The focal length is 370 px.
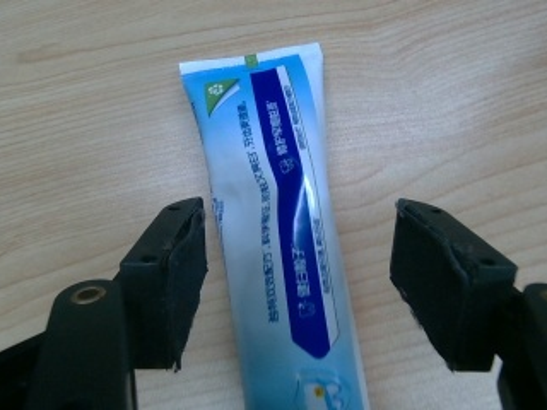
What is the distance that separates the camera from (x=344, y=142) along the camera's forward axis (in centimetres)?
15.3

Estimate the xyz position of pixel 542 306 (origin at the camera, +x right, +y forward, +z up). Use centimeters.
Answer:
(4.6, 6.4, -1.7)

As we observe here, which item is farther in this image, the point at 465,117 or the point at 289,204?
the point at 465,117

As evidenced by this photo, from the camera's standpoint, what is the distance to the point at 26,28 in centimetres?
17.6

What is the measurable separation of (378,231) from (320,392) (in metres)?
0.065

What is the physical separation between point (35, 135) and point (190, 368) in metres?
0.123

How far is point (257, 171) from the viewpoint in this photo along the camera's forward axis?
0.131 meters

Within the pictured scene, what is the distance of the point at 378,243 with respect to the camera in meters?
0.144

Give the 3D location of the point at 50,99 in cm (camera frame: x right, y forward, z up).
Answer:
(-10.3, 16.7, 4.8)

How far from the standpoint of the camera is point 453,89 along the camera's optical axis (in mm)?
154

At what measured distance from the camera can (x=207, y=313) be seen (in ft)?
0.470

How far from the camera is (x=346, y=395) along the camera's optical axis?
0.106 m

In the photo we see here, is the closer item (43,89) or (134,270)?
(134,270)

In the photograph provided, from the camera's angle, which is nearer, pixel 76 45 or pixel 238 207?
pixel 238 207

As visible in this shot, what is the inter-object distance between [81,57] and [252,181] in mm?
109

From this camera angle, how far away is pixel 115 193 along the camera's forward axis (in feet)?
0.511

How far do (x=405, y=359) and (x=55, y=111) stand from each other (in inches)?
7.08

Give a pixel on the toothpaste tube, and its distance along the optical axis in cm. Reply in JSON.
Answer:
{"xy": [279, 222], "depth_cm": 12.2}
